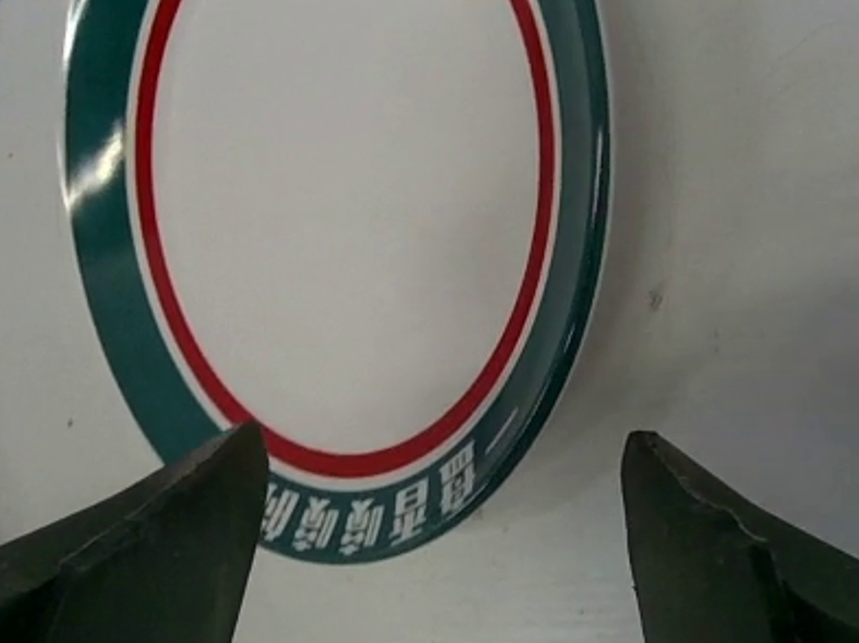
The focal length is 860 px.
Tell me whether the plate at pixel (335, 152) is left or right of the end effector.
left
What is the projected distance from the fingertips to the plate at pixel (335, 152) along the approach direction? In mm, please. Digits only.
96
